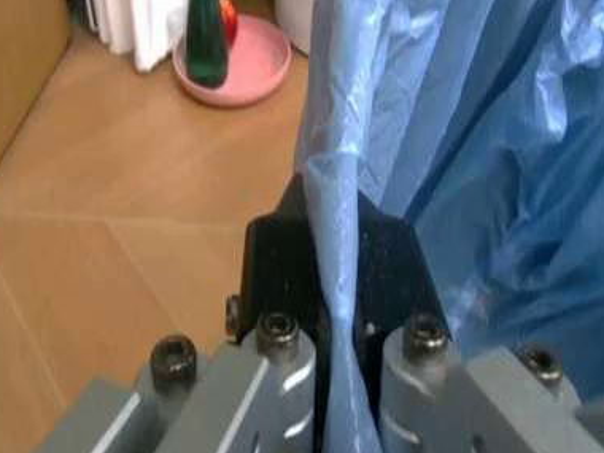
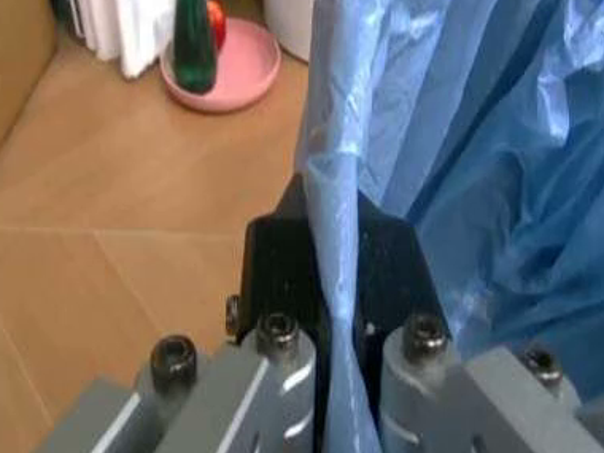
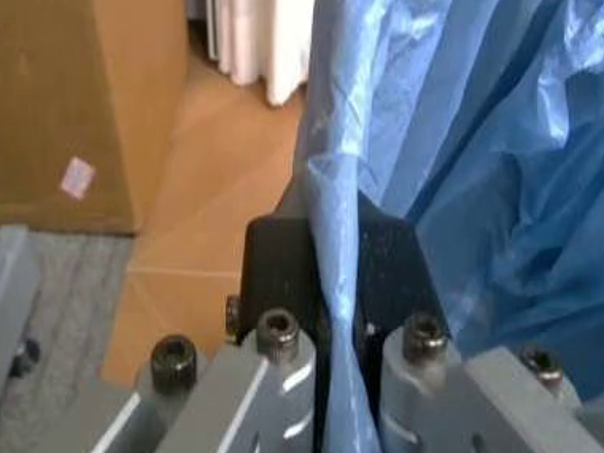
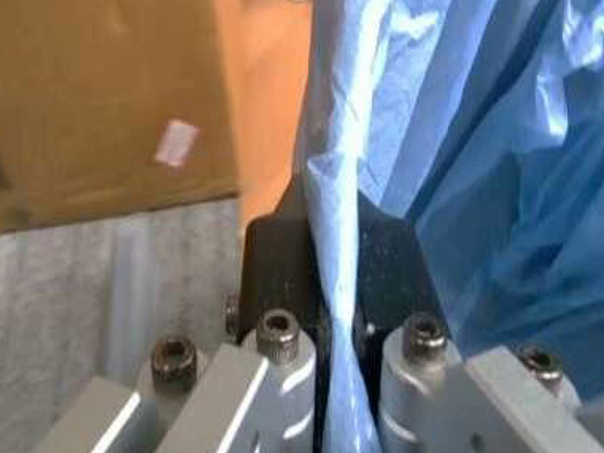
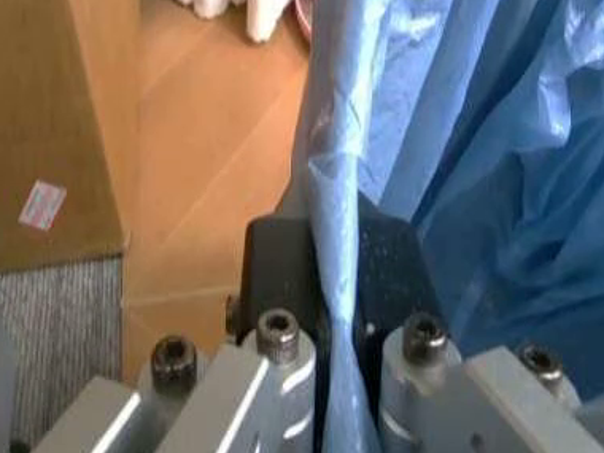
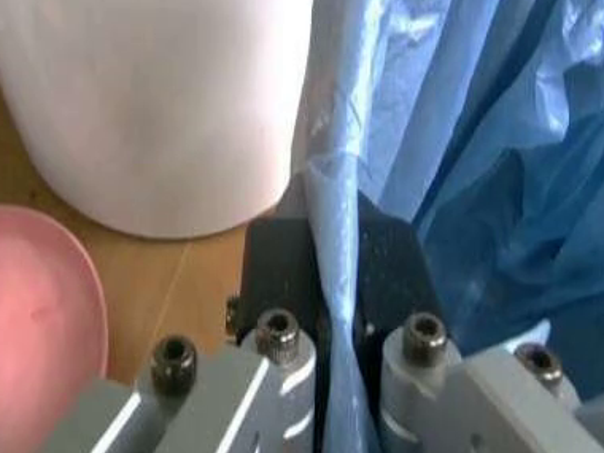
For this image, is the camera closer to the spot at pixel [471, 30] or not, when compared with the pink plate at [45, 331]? Yep.
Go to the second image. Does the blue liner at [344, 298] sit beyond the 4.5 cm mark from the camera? Yep.
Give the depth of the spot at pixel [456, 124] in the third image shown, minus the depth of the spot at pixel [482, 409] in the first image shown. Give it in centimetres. 12.9 cm.
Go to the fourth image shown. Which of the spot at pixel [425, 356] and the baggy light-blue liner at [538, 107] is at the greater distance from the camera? The baggy light-blue liner at [538, 107].
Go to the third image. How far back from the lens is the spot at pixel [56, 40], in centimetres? 52.0 cm.
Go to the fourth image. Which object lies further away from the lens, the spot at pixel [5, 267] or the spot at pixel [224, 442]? The spot at pixel [5, 267].
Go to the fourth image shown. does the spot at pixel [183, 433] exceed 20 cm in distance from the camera Nope.
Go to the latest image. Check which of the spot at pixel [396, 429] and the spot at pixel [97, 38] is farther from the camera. The spot at pixel [97, 38].
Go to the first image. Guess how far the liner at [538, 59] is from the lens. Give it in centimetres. 17.6 cm.
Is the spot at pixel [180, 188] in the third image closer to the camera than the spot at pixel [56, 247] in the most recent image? Nope.
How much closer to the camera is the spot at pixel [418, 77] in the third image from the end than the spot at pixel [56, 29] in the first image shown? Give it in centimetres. 70.5 cm.
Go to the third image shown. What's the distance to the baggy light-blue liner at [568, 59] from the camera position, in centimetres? 19.0 cm.
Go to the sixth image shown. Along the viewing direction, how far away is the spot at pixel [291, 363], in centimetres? 9.5 cm.
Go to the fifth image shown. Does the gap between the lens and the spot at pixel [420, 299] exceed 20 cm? Nope.
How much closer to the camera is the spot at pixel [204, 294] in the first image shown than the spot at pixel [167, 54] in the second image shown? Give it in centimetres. 24.8 cm.
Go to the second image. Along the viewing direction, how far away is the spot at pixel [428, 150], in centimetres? 18.5 cm.
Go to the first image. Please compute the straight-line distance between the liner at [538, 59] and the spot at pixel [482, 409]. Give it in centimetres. 13.1 cm.
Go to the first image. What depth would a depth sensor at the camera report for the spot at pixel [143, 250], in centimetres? 67.4 cm.
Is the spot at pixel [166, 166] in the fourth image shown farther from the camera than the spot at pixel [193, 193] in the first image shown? Nope.
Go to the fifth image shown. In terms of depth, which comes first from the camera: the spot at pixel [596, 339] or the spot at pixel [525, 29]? The spot at pixel [525, 29].
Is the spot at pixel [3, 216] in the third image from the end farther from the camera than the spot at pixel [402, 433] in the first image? Yep.
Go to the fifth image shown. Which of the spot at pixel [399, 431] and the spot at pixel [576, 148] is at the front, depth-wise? The spot at pixel [399, 431].
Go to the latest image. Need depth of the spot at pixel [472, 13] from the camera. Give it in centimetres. 17.8 cm.
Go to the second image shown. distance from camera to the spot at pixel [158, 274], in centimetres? 65.3 cm.
